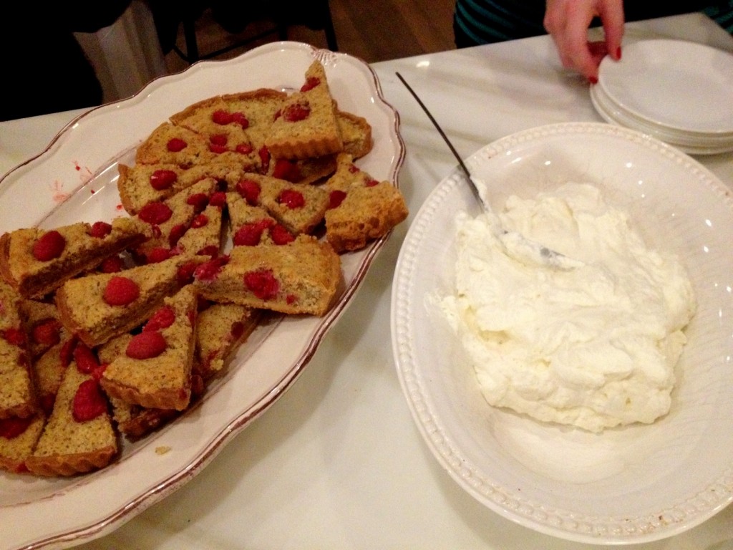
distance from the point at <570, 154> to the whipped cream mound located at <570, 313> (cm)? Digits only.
14.6
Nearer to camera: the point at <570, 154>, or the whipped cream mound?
whipped cream mound
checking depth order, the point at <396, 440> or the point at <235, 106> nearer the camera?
point at <396, 440>
